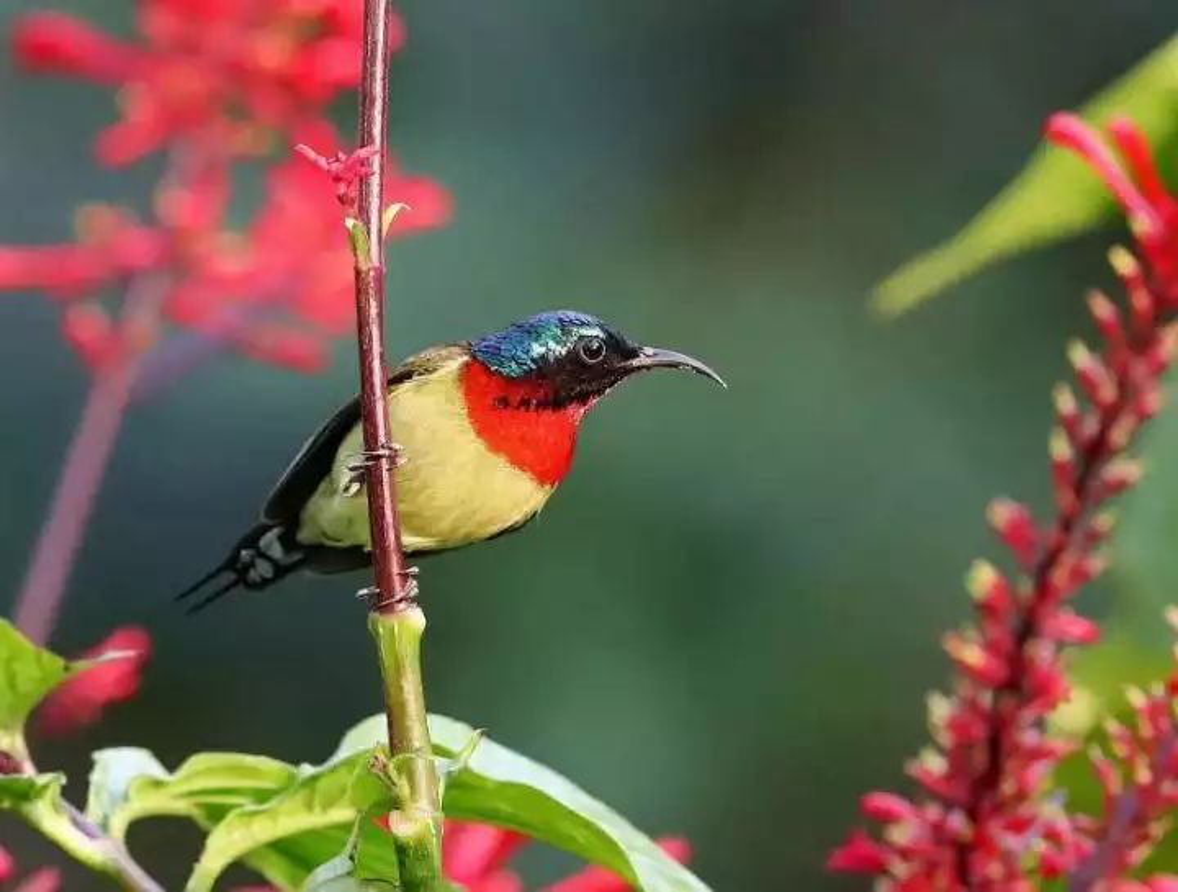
<question>Determine whether the spot at (162, 262) is located at a distance greater than 70 inches from the camera. Return JSON.</question>
<answer>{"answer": false}</answer>
<question>The bird at (442, 452) from the spot at (974, 742), distance? Report lengths in inches. Return JSON.</question>
<answer>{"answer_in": 3.8}</answer>
<question>How far away from the viewer does the green leaf at (180, 788) sit? Report lengths in inches. Return JSON.</question>
<answer>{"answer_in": 19.6}</answer>
